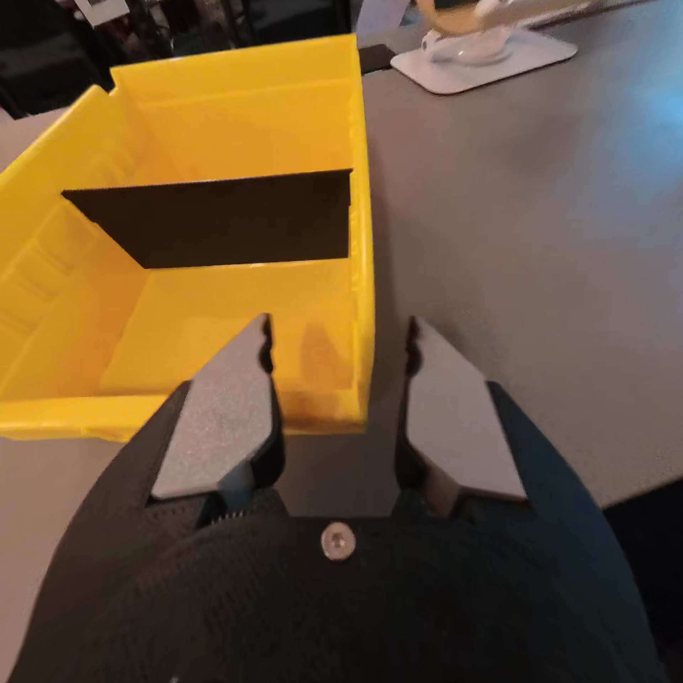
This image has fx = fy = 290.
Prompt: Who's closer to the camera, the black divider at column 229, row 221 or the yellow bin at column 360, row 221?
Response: yellow bin

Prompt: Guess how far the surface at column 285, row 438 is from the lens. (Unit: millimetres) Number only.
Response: 177

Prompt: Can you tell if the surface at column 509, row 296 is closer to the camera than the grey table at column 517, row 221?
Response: yes

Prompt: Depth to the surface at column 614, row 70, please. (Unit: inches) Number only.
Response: 14.5

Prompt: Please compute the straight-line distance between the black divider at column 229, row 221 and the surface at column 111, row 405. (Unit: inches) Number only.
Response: 5.6

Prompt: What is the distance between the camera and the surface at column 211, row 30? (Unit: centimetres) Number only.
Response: 206.7

